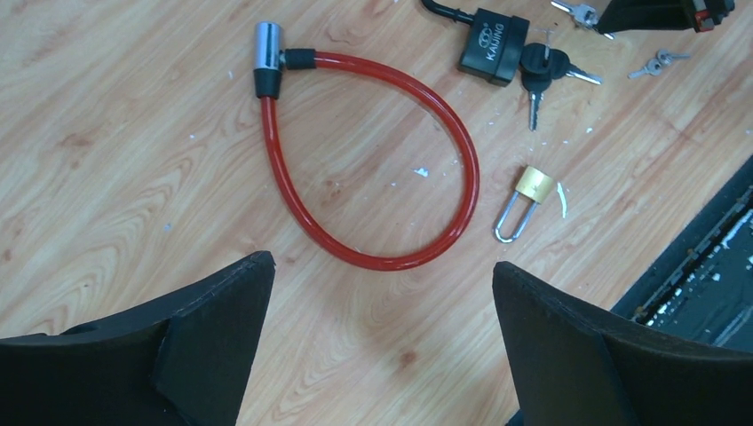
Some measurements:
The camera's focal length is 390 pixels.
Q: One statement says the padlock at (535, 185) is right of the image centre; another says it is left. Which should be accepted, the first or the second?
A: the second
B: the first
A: B
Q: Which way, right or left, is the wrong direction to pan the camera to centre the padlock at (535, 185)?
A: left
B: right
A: A
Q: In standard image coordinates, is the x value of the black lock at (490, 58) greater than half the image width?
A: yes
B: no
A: A
